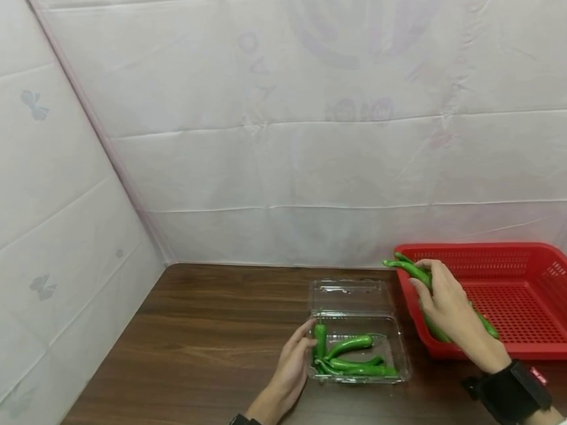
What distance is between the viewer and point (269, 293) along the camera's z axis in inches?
29.25

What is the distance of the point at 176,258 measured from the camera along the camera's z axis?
0.833 m

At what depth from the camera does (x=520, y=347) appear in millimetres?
566

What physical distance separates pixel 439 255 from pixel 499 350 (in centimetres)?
30.6

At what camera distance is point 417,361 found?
565 millimetres

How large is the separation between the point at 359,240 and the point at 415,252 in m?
0.123

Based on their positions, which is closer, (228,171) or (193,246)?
(228,171)

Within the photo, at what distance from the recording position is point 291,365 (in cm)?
51.9

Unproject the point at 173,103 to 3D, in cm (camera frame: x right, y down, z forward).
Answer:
(-18.5, -20.4, 53.5)

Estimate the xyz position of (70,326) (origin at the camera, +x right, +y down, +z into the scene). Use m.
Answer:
(-0.354, 0.210, 0.557)

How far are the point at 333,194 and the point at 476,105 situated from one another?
300mm

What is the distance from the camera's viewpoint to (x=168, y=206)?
70.6 cm

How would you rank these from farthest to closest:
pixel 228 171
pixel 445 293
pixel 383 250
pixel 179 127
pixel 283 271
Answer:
pixel 283 271, pixel 383 250, pixel 228 171, pixel 179 127, pixel 445 293

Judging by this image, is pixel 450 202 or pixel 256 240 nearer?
pixel 450 202

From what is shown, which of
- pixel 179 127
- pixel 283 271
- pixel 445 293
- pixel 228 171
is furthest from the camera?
pixel 283 271

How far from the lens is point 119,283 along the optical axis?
0.667 metres

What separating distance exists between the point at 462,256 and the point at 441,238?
63 millimetres

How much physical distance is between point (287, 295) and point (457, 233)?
41.0cm

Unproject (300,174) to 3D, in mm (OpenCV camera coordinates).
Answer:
(34, -83, 609)

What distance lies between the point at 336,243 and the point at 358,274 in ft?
0.381

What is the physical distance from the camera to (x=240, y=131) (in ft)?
1.854

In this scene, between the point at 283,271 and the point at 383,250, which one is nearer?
the point at 383,250

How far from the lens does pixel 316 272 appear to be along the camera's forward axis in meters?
0.784
